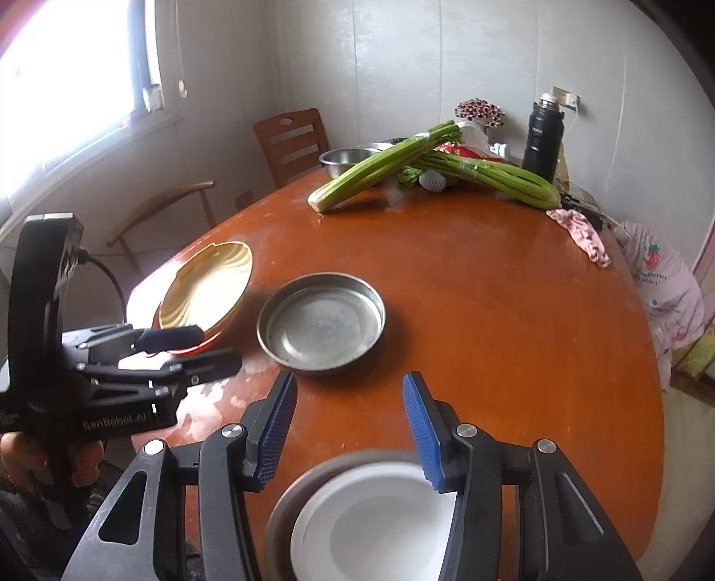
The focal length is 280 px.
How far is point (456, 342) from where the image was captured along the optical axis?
0.929ft

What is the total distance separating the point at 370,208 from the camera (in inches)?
20.18

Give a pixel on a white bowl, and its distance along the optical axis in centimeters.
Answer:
(370, 527), 15.4 centimeters

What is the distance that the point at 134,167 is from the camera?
0.704m

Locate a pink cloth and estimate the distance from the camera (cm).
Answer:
[581,233], 41.6 cm

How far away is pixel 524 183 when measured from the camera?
497 millimetres

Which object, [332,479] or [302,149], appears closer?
[332,479]

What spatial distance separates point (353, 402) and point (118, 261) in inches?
41.95

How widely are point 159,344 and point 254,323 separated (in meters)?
0.143

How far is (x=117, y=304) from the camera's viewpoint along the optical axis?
31.08 inches

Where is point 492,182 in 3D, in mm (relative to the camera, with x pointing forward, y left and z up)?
(521, -316, 280)

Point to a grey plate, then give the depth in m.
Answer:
(281, 505), 0.141 m

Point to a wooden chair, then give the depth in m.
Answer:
(293, 138), 1.094 m

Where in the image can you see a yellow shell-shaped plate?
(206, 286)

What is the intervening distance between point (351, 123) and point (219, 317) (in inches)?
49.25

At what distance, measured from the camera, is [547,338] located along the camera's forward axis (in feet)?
0.903

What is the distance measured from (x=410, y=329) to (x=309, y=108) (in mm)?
1401

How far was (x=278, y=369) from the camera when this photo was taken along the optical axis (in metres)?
0.270

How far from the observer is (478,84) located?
0.748 m

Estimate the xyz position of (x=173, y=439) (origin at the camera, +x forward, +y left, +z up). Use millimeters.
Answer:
(209, 179, -133)

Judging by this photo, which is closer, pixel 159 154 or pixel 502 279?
pixel 502 279

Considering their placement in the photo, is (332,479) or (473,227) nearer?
(332,479)

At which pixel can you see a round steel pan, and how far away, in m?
(322, 322), 0.310 m
